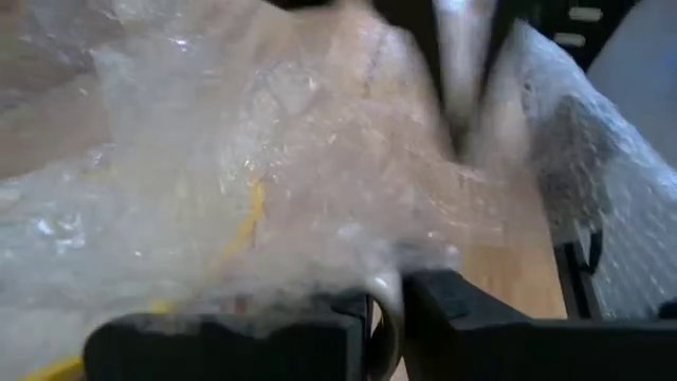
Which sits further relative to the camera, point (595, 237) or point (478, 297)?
point (595, 237)

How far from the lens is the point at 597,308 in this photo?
0.215 meters

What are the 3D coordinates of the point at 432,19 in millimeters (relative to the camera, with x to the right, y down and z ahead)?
(38, -73, 142)

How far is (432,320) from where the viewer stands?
0.062 meters

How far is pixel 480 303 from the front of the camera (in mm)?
64

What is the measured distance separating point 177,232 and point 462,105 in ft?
0.541

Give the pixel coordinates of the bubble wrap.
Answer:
(264, 201)

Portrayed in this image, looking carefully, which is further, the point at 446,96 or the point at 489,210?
the point at 489,210

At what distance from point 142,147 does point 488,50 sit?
22.0cm

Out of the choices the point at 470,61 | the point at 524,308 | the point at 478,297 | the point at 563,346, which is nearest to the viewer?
the point at 563,346

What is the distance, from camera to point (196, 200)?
0.207 metres

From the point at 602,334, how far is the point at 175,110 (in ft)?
0.915

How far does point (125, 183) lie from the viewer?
0.212 metres

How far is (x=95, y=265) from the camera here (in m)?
0.176

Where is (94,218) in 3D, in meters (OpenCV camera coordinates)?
(-0.141, 0.014, 0.193)

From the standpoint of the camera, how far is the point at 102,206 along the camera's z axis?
199 mm

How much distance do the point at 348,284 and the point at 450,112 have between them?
0.114 meters

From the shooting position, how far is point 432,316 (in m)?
0.062
